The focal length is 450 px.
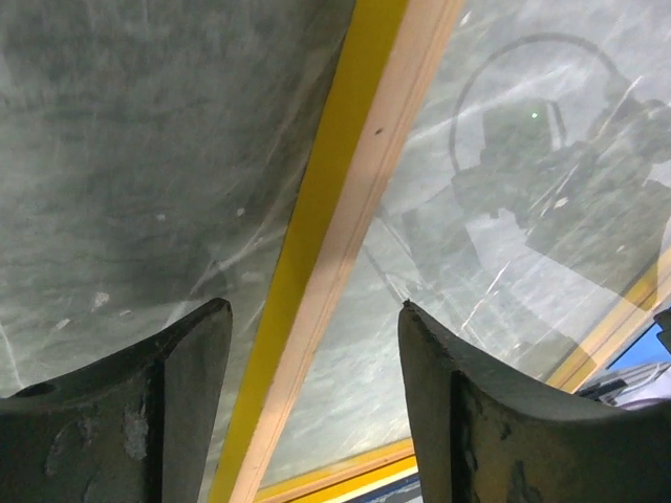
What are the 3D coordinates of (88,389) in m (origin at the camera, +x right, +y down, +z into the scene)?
(-0.041, 0.023, 0.074)

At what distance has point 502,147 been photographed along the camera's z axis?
17.5 centimetres

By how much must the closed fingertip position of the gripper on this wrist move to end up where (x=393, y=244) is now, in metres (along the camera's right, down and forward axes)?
(0.031, -0.021, 0.034)

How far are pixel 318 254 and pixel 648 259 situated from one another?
1.027 ft

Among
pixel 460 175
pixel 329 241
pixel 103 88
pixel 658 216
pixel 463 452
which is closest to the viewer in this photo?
pixel 463 452

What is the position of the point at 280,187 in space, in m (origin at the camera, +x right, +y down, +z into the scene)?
(-0.017, -0.020, 0.138)

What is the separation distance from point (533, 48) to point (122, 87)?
127 mm

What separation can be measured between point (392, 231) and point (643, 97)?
129mm

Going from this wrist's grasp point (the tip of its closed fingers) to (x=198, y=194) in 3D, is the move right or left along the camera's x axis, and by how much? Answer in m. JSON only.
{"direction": "left", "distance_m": 0.031}

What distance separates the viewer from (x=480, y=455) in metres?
0.067

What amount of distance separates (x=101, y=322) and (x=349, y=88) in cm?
10.3

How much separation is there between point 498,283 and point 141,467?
213 millimetres

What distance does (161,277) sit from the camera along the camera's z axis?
0.139 meters

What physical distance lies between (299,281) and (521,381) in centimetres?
8.7

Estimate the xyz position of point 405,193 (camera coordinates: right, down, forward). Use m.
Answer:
(0.025, -0.021, 0.166)

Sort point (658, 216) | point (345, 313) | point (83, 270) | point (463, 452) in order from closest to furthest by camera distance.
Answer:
point (463, 452) < point (83, 270) < point (345, 313) < point (658, 216)

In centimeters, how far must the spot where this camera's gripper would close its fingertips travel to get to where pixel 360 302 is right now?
5.2

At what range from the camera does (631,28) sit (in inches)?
6.52

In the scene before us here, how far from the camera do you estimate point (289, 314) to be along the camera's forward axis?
164 mm

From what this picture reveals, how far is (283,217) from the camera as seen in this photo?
14.7cm

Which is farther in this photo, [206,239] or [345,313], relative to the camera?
[345,313]

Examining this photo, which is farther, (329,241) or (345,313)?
(345,313)

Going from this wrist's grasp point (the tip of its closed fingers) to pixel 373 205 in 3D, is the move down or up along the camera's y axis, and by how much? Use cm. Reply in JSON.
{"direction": "up", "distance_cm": 3.3}

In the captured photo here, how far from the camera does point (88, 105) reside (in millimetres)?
99

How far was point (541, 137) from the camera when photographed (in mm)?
183

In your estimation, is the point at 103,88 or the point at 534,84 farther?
the point at 534,84

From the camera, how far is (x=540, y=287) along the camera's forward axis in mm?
280
